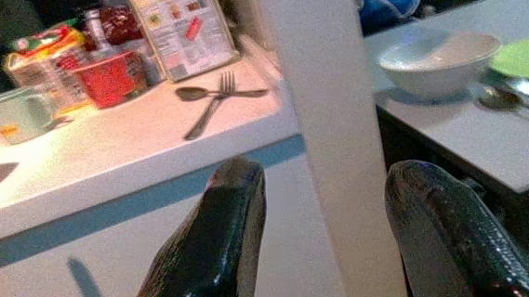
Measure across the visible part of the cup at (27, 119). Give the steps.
Real size ≈ 8.6 cm
Opposite edges: (27, 87), (27, 139)
Apparent size = 139 - 87 = 52 px
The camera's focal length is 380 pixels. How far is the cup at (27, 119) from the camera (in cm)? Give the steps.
Depth = focal length × real size / apparent size = 380 × 8.6 / 52 = 62.8 cm
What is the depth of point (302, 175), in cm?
46.4
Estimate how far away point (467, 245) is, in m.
0.064
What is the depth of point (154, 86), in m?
0.717
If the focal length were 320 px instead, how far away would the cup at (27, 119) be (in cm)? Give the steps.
Depth = focal length × real size / apparent size = 320 × 8.6 / 52 = 52.9 cm
